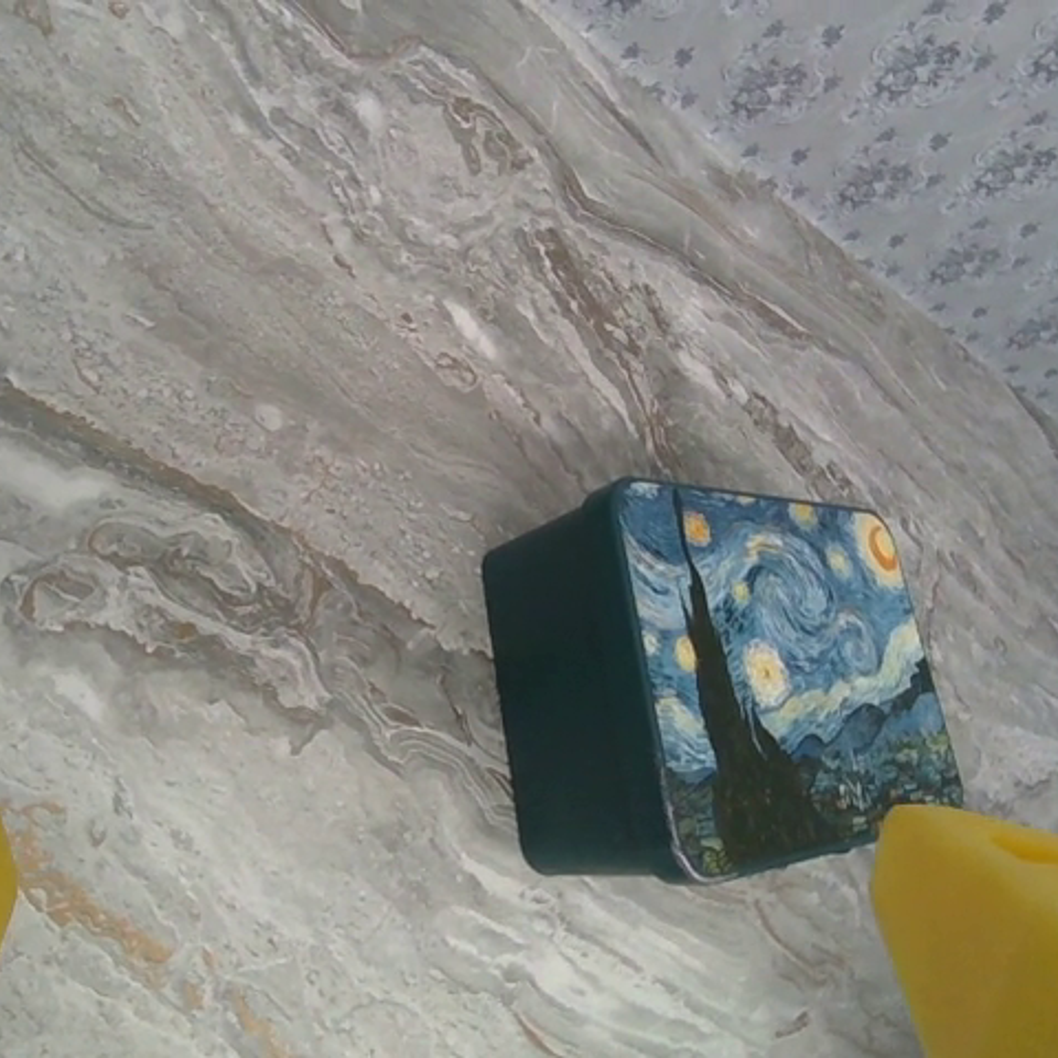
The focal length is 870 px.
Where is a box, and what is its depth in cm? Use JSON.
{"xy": [721, 706], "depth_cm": 27.9}
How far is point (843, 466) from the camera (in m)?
0.524
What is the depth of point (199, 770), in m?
0.256
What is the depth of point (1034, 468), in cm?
69.9
